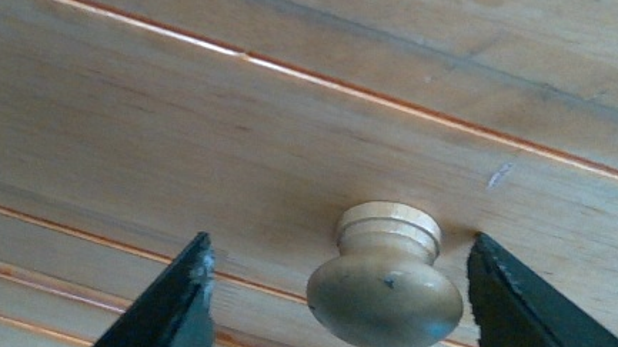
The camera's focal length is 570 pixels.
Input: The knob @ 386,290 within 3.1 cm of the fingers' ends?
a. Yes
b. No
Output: a. Yes
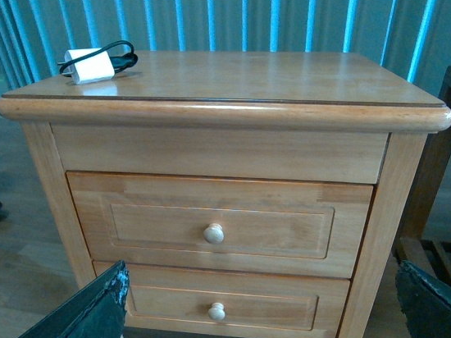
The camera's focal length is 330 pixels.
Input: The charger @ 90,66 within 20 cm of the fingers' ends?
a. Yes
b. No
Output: b. No
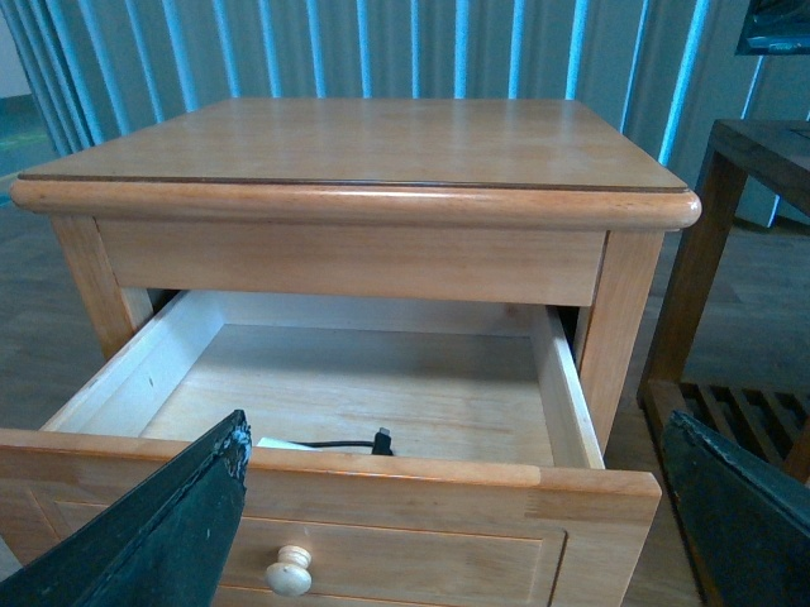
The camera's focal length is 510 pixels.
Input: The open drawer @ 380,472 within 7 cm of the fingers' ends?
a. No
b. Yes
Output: a. No
